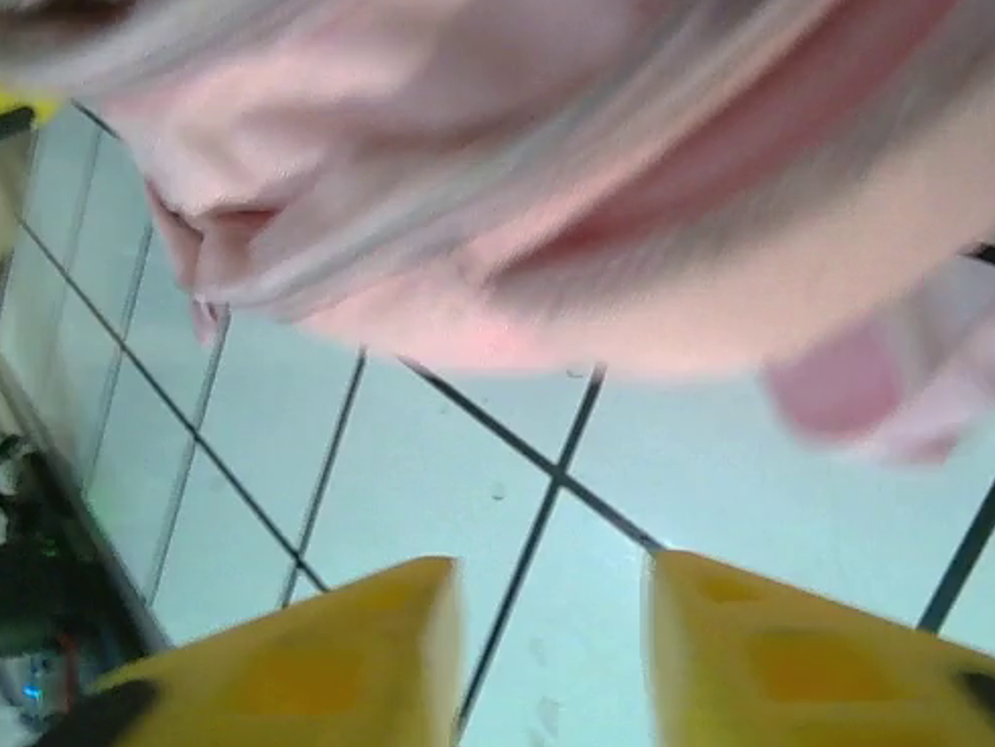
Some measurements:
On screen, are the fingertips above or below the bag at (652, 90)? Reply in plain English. In the image, the fingertips are below the bag at (652, 90).
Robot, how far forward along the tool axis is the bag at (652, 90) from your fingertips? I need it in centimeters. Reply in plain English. Measured along the approach axis, the fingertips are short of the bag at (652, 90) by 5.5 centimeters.
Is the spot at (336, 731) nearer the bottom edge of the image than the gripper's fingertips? Yes.
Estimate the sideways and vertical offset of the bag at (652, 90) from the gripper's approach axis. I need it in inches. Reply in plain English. In gripper coordinates, pointing the fingers straight at the bag at (652, 90) calls for a shift of 0.6 inches right and 1.8 inches up.
